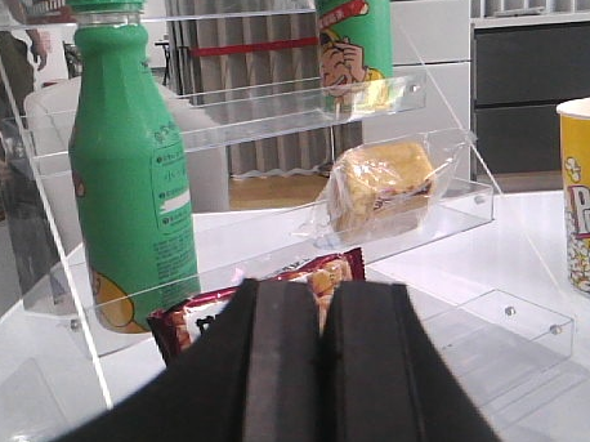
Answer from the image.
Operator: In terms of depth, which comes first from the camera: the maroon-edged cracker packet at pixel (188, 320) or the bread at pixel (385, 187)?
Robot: The maroon-edged cracker packet is in front.
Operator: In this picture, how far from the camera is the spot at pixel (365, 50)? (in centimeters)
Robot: Maybe 52.3 centimeters.
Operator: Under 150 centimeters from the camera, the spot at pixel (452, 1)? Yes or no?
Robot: no
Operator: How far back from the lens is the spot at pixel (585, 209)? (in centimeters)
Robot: 56.2 centimeters.
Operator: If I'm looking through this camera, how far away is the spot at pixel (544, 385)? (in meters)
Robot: The spot at pixel (544, 385) sits about 0.470 meters away.
